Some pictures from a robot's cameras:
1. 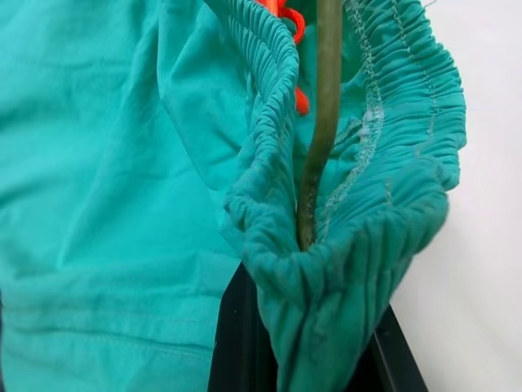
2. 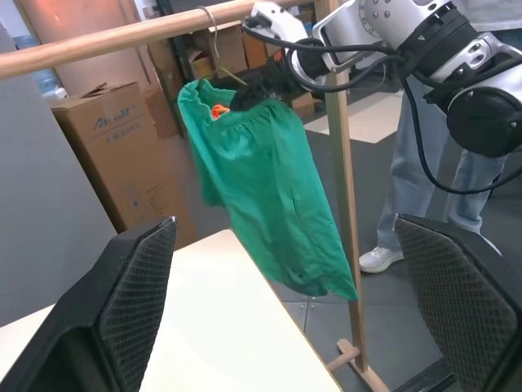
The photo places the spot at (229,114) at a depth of 47.1 cm.
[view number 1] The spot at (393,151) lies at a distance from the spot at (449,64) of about 3.2 cm.
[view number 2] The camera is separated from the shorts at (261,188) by 53.1 cm.
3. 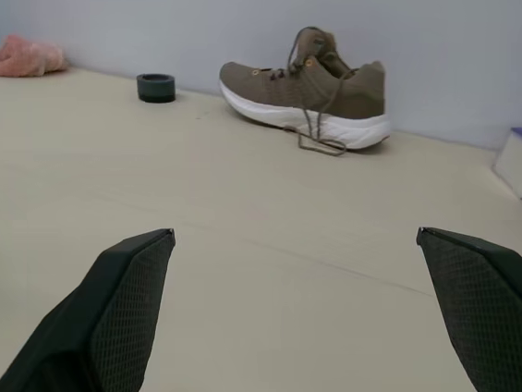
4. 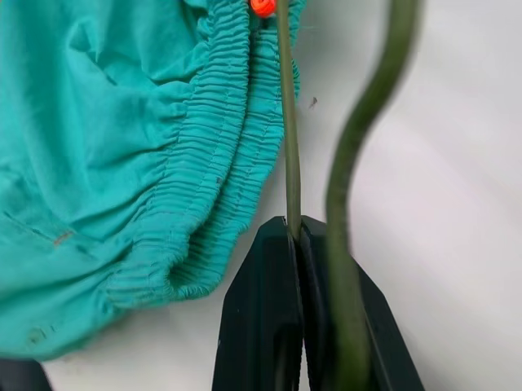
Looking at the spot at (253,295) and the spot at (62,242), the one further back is the spot at (62,242).
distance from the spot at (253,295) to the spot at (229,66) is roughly 7.3 cm
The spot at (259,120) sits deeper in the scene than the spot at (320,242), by 3.6 cm.
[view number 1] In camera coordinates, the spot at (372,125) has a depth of 9.7 cm.
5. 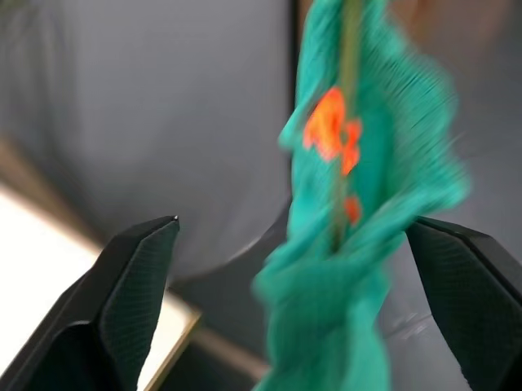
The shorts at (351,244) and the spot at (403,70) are 7.0 cm apart.
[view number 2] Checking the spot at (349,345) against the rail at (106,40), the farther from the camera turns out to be the spot at (349,345).
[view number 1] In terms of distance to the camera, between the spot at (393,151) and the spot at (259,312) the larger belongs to the spot at (393,151).
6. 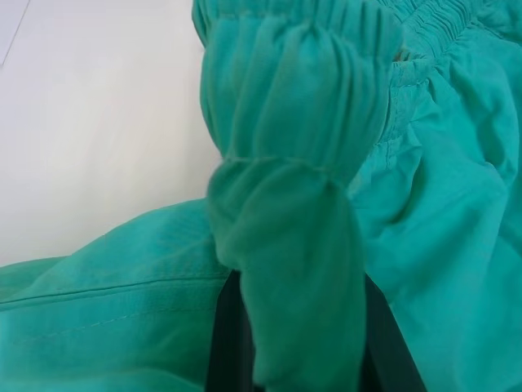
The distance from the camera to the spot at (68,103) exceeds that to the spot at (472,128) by 8.1 cm.
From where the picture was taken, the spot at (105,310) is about 9.4 cm away.
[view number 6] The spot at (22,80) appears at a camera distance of 22.1 cm.
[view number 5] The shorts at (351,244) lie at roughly 9.5 cm from the camera.
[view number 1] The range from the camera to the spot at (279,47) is 9.3 cm.
